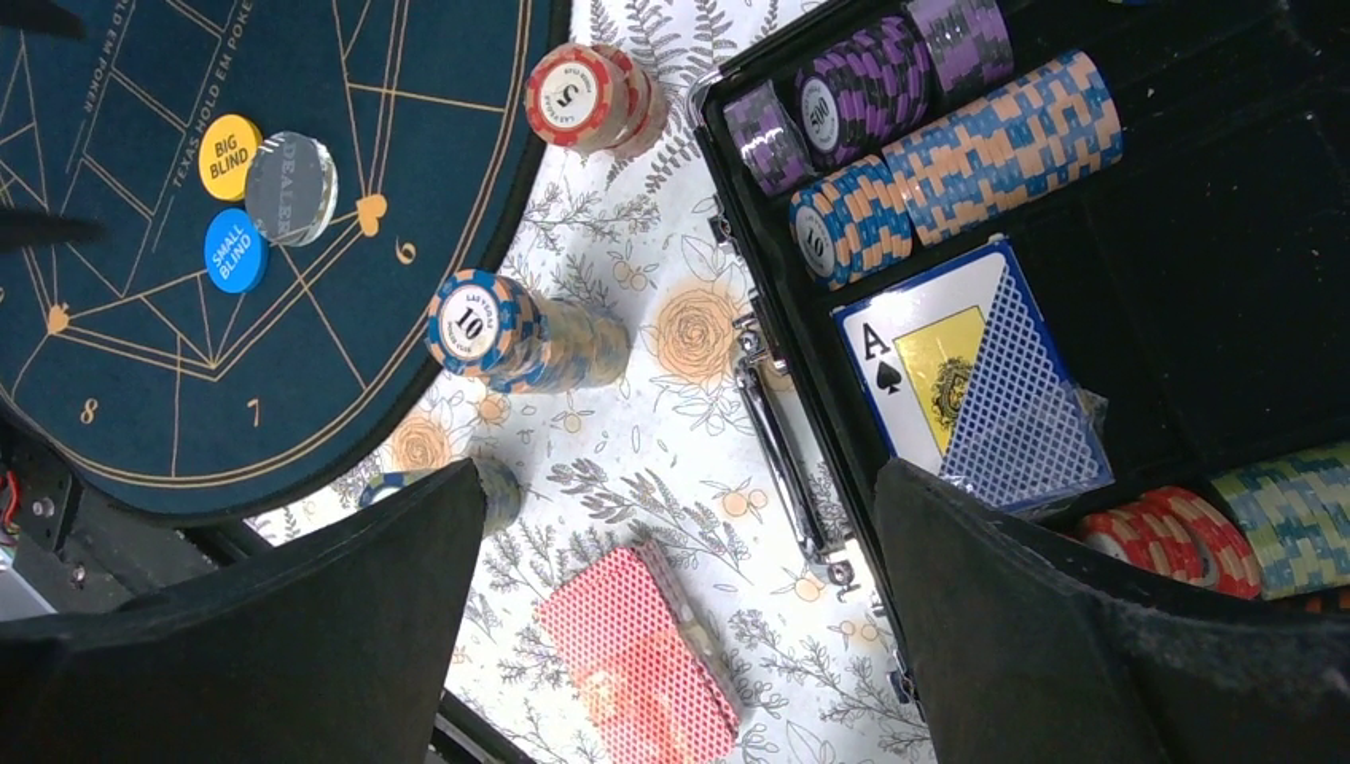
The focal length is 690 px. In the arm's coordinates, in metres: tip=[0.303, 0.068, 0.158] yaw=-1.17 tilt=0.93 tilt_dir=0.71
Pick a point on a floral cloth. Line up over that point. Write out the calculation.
Floral cloth: pixel (631, 454)
Spot straight below the gripper: (818, 429)
Gap right in the image ≈ -0.088 m
Gap up in the image ≈ -0.013 m
Image right, in the arm's axes = (cos(yaw), sin(yaw)) = (cos(-1.17), sin(-1.17)) = (0.390, -0.921)
Image up, in the arm's axes = (-sin(yaw), cos(yaw)) = (0.921, 0.390)
Move = gap right × image right + gap up × image up = -0.088 × (0.390, -0.921) + (-0.013) × (0.921, 0.390) = (-0.046, 0.076) m
New position = tip + move = (0.303, 0.068) + (-0.046, 0.076) = (0.257, 0.144) m
Distance to move = √((-0.046)² + 0.076²) = 0.089 m
Lined up before the move (within 0.02 m)? 0.089 ≥ 0.02, so no
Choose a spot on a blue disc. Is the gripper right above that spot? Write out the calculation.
Blue disc: pixel (236, 250)
Spot straight below the gripper: (818, 429)
Gap right in the image ≈ -0.342 m
Gap up in the image ≈ 0.102 m
Image right, in the arm's axes = (cos(yaw), sin(yaw)) = (cos(-1.17), sin(-1.17)) = (0.390, -0.921)
Image up, in the arm's axes = (-sin(yaw), cos(yaw)) = (0.921, 0.390)
Move = gap right × image right + gap up × image up = -0.342 × (0.390, -0.921) + 0.102 × (0.921, 0.390) = (-0.039, 0.355) m
New position = tip + move = (0.303, 0.068) + (-0.039, 0.355) = (0.264, 0.423) m
Distance to move = √((-0.039)² + 0.355²) = 0.357 m
Lined up (within 0.02 m)? 0.357 ≥ 0.02, so no
